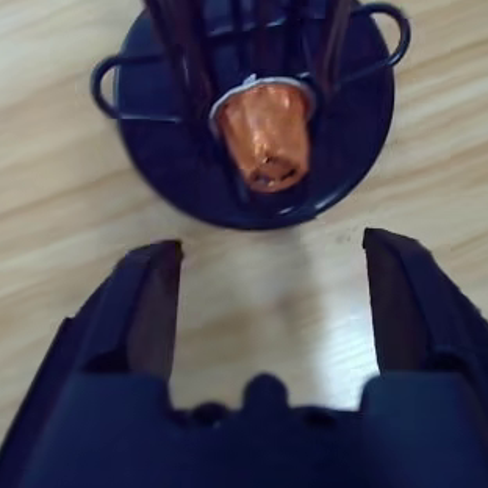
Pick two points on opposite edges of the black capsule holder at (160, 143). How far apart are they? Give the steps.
True size: about 11.0 cm
Opposite edges: (121, 49), (405, 49)
Apparent size = 405 - 121 = 284 px
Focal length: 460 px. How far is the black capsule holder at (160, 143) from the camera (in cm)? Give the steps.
Depth = focal length * true size / apparent size = 460 * 11.0 / 284 = 17.8 cm
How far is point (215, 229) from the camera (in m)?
0.186
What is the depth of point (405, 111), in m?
0.190
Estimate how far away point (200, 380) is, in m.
0.179
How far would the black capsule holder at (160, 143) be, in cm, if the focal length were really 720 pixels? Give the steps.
Depth = focal length * true size / apparent size = 720 * 11.0 / 284 = 27.9 cm
